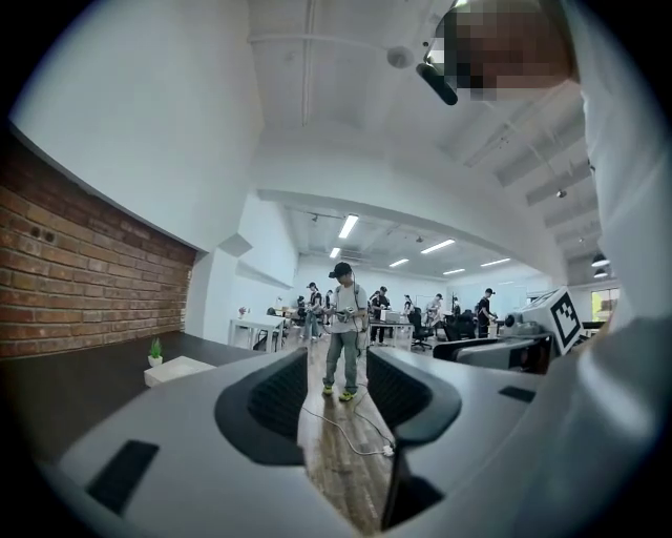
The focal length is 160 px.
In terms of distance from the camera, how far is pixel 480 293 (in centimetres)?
386.4

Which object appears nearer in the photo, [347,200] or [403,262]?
[347,200]

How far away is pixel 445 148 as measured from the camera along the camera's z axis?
1729mm

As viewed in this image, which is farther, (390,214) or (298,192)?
(390,214)

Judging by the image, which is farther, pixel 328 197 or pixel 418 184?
pixel 418 184

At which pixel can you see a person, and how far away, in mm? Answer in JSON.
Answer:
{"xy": [341, 330], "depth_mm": 1823}

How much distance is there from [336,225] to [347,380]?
3.332 m

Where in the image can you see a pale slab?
(177,368)

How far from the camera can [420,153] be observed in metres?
1.761

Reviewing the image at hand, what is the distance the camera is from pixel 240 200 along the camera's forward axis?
1.197 m

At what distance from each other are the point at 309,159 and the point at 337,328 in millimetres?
1961

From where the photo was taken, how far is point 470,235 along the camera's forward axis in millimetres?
1757

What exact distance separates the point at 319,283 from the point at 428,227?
357.5 centimetres

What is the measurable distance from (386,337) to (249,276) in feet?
13.492

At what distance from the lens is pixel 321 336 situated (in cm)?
461.2

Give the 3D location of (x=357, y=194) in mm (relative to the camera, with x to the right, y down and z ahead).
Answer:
(210, -773, 1510)

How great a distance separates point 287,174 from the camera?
1426 mm

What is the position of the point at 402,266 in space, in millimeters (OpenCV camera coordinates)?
(2129, -143, 4896)

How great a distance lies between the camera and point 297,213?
3.544 m
